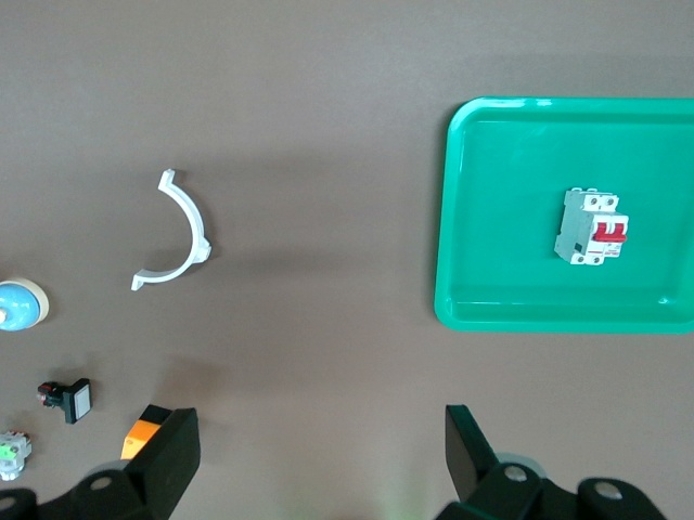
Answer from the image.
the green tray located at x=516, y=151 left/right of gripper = right
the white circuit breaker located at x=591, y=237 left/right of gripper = right
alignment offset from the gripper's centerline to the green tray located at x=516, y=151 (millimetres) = right 198 and up 146
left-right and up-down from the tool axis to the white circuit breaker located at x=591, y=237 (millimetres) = right 258 and up 54
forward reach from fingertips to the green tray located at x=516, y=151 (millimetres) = 313
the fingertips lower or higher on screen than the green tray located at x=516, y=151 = lower
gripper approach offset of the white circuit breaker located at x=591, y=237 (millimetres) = 263
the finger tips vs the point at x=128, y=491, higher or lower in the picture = higher
